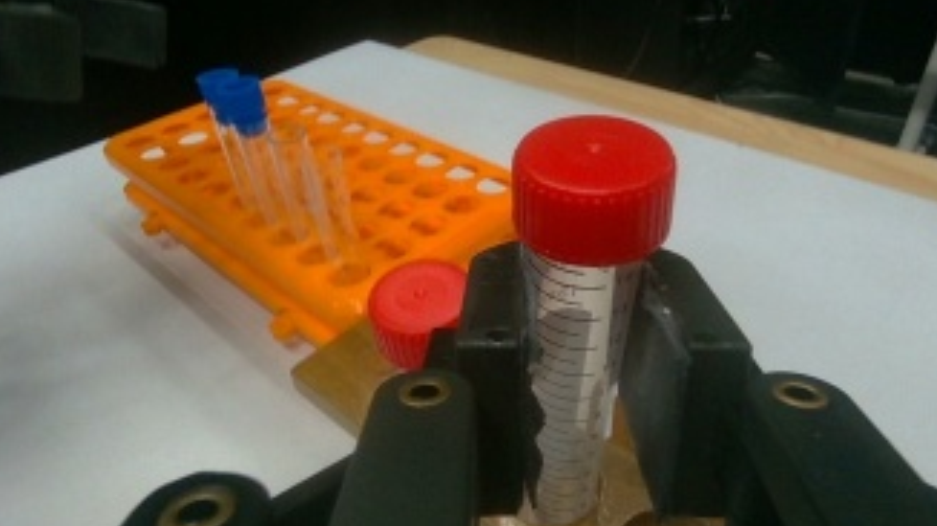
Pushing the red cap at 593,194 to the orange rack at 426,191 moves it, in depth from the camera, farther
Which way the red cap at 593,194 moves to reach the orange rack at 426,191, left or right in the image: left.
